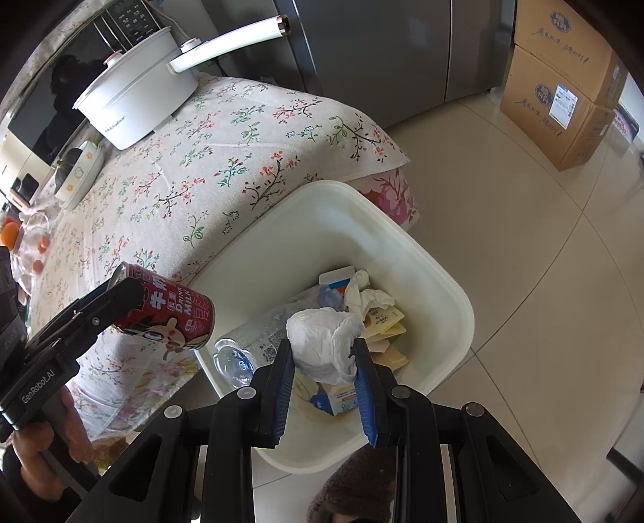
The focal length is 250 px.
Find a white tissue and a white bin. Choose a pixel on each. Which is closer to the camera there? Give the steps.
White tissue: at (323, 334), depth ≈ 10.9 cm
White bin: at (325, 227), depth ≈ 29.8 cm
Compare the depths: 10.9 < 29.8
Closer to the camera: white tissue
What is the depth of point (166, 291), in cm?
14.5
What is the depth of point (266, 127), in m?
0.222
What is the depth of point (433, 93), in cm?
47.8
